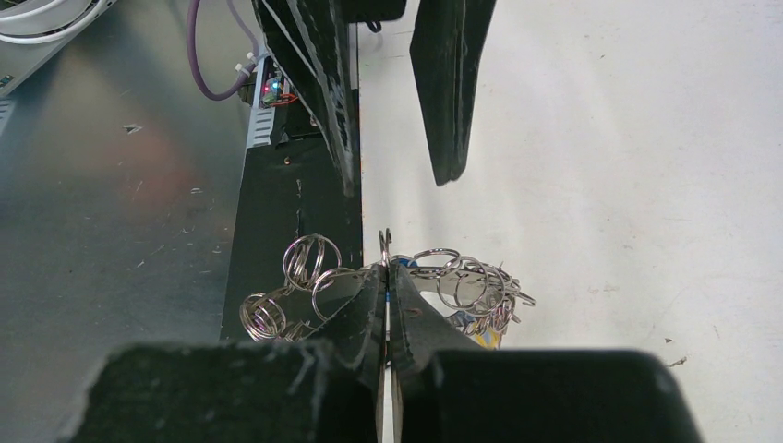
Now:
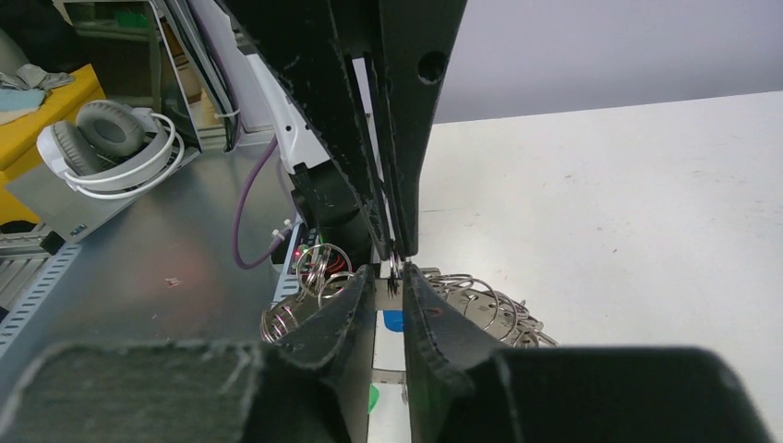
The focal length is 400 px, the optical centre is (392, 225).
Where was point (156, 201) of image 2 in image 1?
[90, 48]
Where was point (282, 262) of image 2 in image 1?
[250, 102]
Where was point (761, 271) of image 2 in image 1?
[744, 64]
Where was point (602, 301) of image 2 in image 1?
[588, 104]
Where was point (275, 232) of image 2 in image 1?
[238, 66]
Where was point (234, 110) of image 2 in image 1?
out of view
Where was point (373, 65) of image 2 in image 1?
moved
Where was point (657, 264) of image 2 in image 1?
[644, 66]
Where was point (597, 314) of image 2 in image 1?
[583, 117]
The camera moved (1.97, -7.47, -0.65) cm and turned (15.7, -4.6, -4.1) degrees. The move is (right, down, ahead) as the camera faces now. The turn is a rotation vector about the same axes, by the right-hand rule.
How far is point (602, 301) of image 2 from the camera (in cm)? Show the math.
Match in image 1: (588, 104)
Lens distortion: small
Without the rotation = (588, 104) rotated by (-15.7, 4.6, 4.1) degrees = (625, 230)
Parallax in y = 230 - 301 = -71 px
Pixels from centre = 230 - 225 = 5 px
Depth = (focal length * move down - pixels from centre * move ahead) / parallax = (400 * (-7.47) - 5 * (-0.65)) / (-71) = (-2988 - (-3.25)) / (-71) = -2984.75 / (-71) = 42.0 cm
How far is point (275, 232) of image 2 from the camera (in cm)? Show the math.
Match in image 1: (238, 66)
Lens distortion: small
Without the rotation = (238, 66) rotated by (-15.7, 4.6, 4.1) degrees = (290, 177)
Parallax in y = 177 - 232 = -55 px
Pixels from centre = 177 - 225 = -48 px
Depth = (focal length * move down - pixels from centre * move ahead) / parallax = (400 * (-7.47) - (-48) * (-0.65)) / (-55) = (-2988 - 31.2) / (-55) = -3019.2 / (-55) = 54.9 cm
